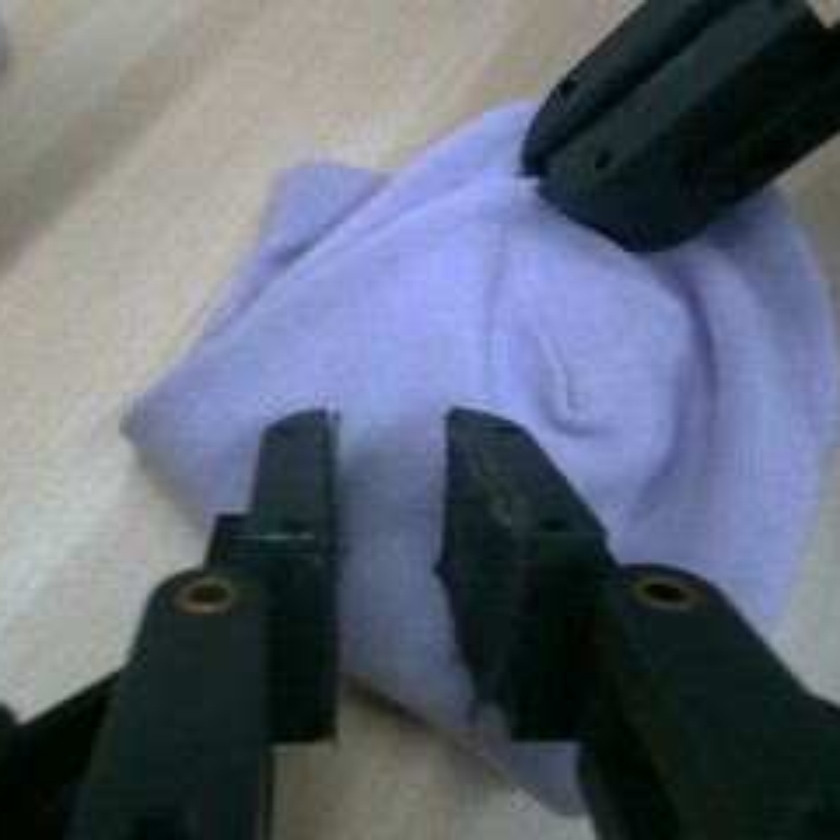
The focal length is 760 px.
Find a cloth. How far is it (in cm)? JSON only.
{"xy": [428, 299], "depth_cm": 10.2}
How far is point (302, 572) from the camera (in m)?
0.07
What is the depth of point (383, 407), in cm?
9.9
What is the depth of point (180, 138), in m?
0.14
